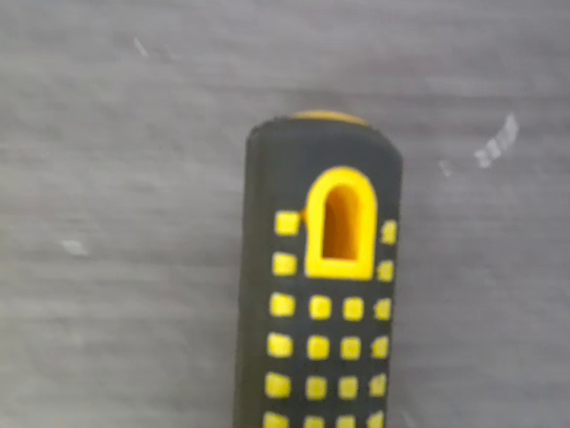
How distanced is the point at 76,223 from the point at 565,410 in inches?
4.02

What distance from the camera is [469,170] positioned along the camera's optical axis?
0.097m

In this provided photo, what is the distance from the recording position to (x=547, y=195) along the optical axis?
0.097 meters

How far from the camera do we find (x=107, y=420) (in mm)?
91

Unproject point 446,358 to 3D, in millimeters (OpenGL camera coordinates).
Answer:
(32, -27, -93)

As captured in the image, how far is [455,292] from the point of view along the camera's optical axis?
3.71 inches

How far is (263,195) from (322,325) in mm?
20

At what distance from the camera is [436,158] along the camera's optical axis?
0.098 meters

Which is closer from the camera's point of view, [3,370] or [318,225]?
[318,225]

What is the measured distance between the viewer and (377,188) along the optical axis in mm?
72

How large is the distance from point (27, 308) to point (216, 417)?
0.130ft

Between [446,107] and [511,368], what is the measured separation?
51 millimetres

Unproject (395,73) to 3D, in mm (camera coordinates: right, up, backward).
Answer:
(22, 26, -100)

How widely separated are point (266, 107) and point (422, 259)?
0.135ft

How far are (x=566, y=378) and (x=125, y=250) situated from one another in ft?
0.296

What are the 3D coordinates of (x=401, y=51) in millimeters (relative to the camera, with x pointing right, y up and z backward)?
(24, 30, -100)

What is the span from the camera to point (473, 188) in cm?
9.7

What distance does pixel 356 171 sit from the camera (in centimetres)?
7.2

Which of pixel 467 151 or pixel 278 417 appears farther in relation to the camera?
pixel 467 151

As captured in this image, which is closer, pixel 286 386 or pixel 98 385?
pixel 286 386

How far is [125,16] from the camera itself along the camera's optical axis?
101 mm
